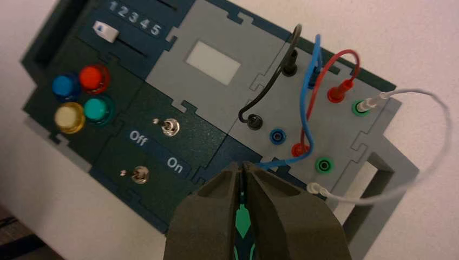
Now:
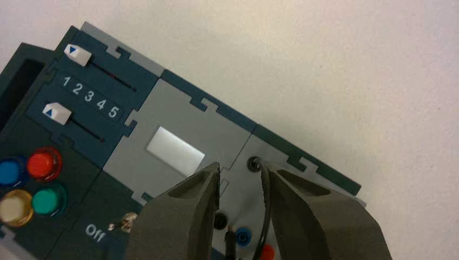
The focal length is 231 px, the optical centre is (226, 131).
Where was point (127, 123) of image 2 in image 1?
[168, 39]
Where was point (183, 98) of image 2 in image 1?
[221, 13]
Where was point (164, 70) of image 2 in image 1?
out of view
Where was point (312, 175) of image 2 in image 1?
[345, 77]
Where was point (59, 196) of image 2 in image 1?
[106, 106]
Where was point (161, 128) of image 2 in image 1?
[199, 42]
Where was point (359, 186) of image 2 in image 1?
[394, 86]
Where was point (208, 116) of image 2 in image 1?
[243, 28]
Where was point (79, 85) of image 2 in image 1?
[124, 8]
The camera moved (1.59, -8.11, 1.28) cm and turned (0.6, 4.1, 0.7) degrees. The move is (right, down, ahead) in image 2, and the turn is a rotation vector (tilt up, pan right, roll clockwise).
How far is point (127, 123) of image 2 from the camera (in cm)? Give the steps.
Match in image 1: (168, 39)
Lens distortion: small
Without the rotation = (168, 39) rotated by (-0.6, -4.1, -0.7) degrees = (149, 41)
Disparity in y = 41 - 123 = -82 px
Pixels from centre = 41 - 131 = -90 px
Depth = (focal length * move down - pixels from centre * move ahead) / disparity = (231 * (-8.11) - (-90) * 1.28) / (-82) = (-1873.41 - (-115.2)) / (-82) = -1758.21 / (-82) = 21.4 cm
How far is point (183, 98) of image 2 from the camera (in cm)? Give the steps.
Match in image 1: (221, 13)
Lens distortion: small
Without the rotation = (221, 13) rotated by (-0.6, -4.1, -0.7) degrees = (203, 16)
Disparity in y = 16 - 98 = -82 px
Pixels from centre = 16 - 131 = -115 px
Depth = (focal length * move down - pixels from centre * move ahead) / disparity = (231 * (-8.11) - (-115) * 1.28) / (-82) = (-1873.41 - (-147.2)) / (-82) = -1726.21 / (-82) = 21.1 cm
